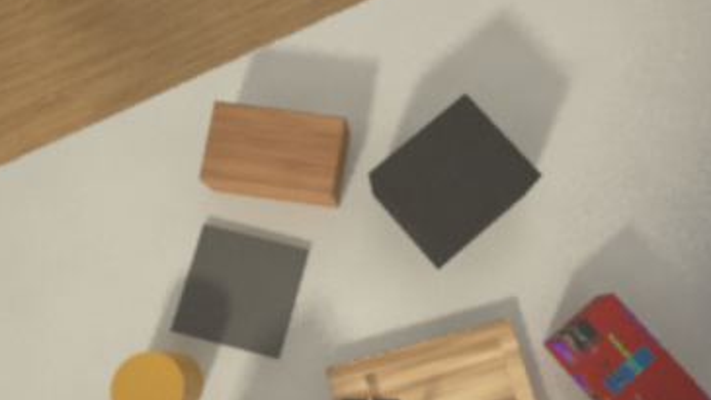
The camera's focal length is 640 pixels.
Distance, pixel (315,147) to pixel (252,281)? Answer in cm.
8

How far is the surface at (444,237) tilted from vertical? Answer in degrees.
90

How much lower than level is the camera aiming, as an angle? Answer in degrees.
77

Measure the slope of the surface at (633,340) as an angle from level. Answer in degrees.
0

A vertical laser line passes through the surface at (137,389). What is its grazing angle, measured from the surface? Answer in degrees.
90

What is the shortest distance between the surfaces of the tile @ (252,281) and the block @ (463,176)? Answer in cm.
5

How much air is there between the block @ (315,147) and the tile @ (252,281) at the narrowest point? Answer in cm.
2

